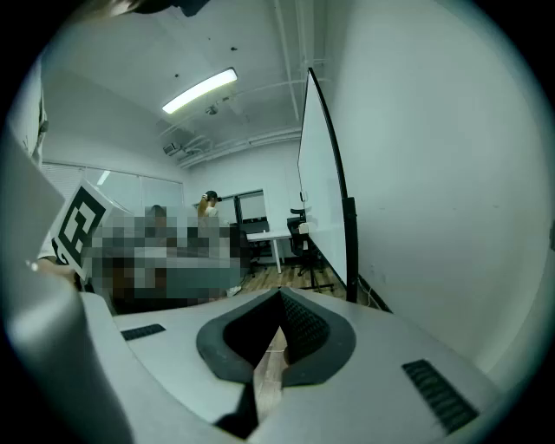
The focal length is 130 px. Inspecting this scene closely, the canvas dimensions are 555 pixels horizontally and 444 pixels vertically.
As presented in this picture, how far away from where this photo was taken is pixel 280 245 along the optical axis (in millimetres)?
2856

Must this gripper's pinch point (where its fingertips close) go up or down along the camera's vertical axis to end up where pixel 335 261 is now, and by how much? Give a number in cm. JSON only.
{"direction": "down", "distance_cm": 12.3}

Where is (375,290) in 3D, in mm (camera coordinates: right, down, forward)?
(1151, 835, 1256)

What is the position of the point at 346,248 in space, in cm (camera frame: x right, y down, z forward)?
(20.4, 8.2, 36.7)

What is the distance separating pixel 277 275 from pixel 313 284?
91.1 cm

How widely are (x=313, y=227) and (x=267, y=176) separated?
232.4cm

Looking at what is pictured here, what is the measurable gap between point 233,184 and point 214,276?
133.95 inches

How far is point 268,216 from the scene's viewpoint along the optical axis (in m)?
3.083

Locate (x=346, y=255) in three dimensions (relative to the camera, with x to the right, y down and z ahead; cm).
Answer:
(20.6, 10.4, 36.8)

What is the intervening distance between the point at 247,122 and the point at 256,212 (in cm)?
223.8

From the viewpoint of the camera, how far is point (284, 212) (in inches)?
117.98

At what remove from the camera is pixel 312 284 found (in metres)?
1.614

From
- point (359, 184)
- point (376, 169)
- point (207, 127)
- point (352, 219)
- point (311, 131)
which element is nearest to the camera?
point (352, 219)

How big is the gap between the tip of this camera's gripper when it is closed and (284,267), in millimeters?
2717

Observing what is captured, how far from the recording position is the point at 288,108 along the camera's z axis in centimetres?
242.3

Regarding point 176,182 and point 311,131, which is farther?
point 176,182

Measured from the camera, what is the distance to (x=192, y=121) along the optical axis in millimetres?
2268

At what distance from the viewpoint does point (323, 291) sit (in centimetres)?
154.7

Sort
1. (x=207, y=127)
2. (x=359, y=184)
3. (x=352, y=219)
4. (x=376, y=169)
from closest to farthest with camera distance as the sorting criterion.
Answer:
(x=352, y=219) < (x=376, y=169) < (x=359, y=184) < (x=207, y=127)

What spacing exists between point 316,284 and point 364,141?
1.816m

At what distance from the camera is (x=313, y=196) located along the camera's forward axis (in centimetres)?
86.3

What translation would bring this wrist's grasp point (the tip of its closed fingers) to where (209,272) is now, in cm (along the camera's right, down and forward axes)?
(-5.8, -0.5, 0.2)

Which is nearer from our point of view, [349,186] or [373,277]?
[373,277]

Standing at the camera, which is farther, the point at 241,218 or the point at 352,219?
the point at 241,218

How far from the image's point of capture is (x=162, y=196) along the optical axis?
8.452ft

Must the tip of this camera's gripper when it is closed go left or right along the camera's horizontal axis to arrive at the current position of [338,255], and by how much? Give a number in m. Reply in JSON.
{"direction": "right", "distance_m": 0.241}

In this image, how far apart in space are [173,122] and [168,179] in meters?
1.536
